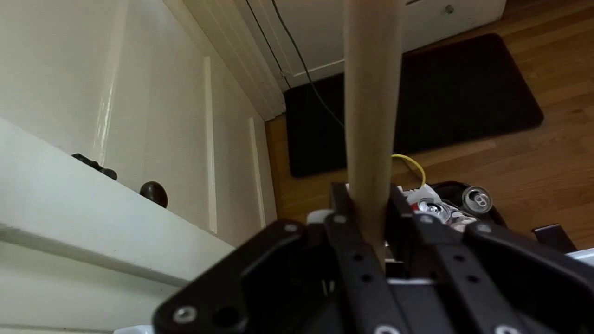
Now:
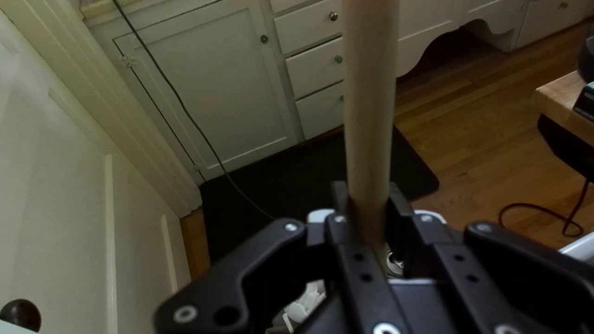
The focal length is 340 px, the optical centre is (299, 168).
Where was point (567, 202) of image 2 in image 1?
out of view
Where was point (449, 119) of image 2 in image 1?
[578, 43]
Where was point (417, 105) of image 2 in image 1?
[541, 22]
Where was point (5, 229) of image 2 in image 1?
[137, 123]
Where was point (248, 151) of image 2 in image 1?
[335, 62]
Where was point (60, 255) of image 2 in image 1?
[175, 148]
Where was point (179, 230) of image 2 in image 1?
[264, 134]
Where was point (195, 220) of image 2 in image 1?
[278, 125]
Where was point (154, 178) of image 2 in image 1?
[245, 82]
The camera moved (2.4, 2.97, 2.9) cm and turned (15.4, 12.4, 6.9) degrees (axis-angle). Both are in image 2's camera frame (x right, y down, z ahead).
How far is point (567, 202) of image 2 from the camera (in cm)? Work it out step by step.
In image 1: out of view, so can't triangulate
Depth by eye ~ 126.0 cm
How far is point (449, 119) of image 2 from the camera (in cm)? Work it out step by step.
In image 1: (578, 43)
Lens distortion: small
With the camera's turn undone = (578, 43) rotated by (-15.4, -12.4, -6.9) degrees = (451, 126)
Disparity in y = 126 - 119 = 7 px, too small to triangulate
Depth by eye ~ 163.8 cm
